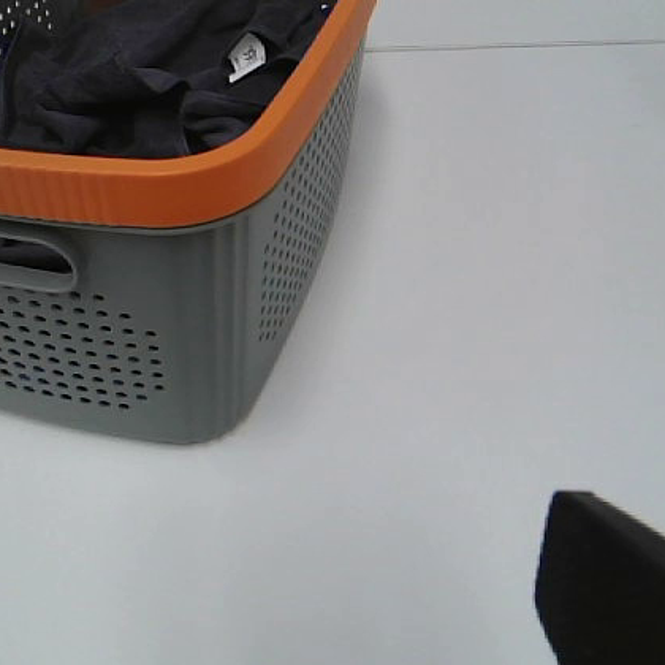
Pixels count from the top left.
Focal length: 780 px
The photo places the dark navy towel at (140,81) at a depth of 48.5 centimeters.
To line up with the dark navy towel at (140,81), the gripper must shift left.
